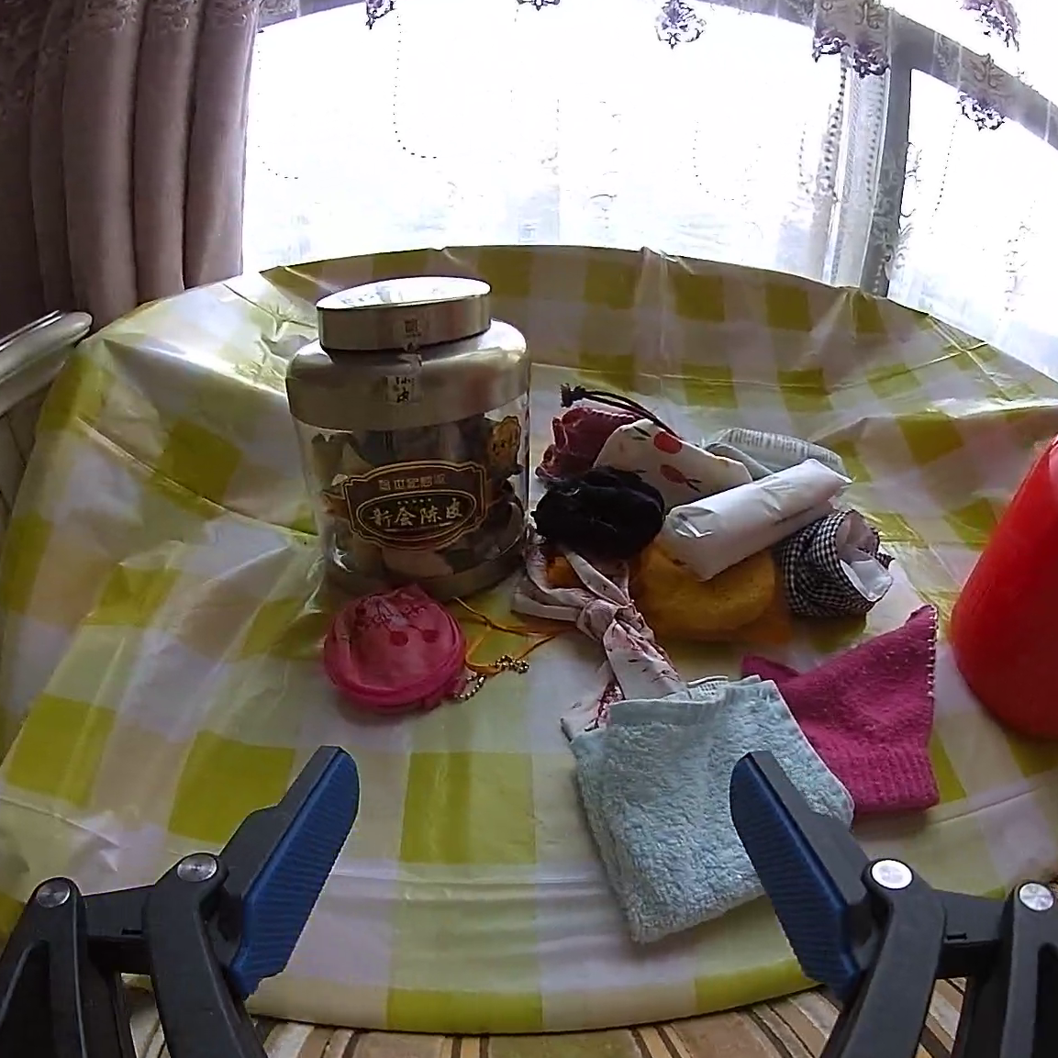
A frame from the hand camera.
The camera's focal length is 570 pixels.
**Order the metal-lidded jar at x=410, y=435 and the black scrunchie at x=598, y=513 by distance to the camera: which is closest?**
The metal-lidded jar at x=410, y=435 and the black scrunchie at x=598, y=513 differ in depth, and the closer of them is the metal-lidded jar.

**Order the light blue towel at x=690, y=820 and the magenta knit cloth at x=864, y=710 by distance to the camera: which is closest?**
The light blue towel at x=690, y=820 and the magenta knit cloth at x=864, y=710 differ in depth, and the closer of them is the light blue towel.

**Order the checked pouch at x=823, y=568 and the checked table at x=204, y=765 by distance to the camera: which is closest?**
The checked pouch at x=823, y=568 and the checked table at x=204, y=765 differ in depth, and the closer of them is the checked table.

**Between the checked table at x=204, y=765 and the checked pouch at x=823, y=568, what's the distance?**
The straight-line distance between the checked table at x=204, y=765 and the checked pouch at x=823, y=568 is 33.9cm.

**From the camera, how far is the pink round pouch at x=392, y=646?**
Along the camera's viewing axis, the pink round pouch at x=392, y=646 is 27.1cm out.

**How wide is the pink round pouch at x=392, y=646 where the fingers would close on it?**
The pink round pouch at x=392, y=646 measures 7.2cm across.

